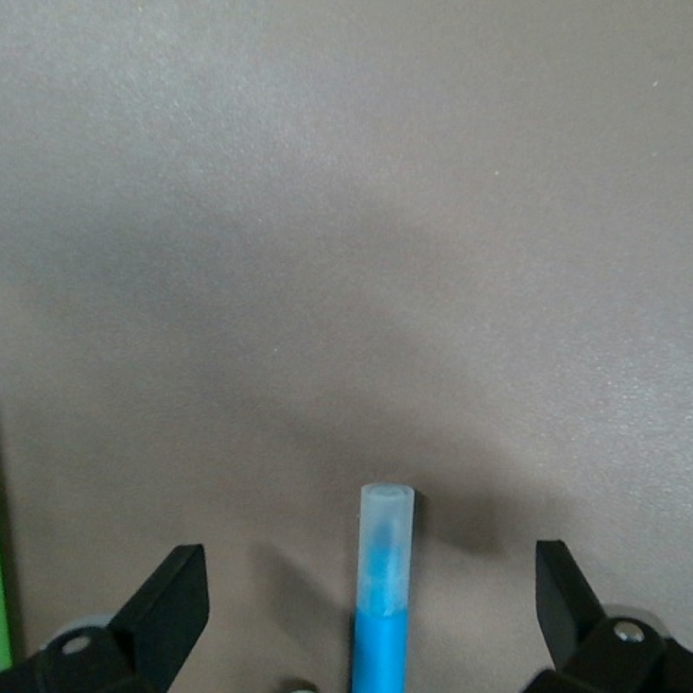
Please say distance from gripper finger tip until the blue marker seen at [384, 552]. approx. 0.6 centimetres
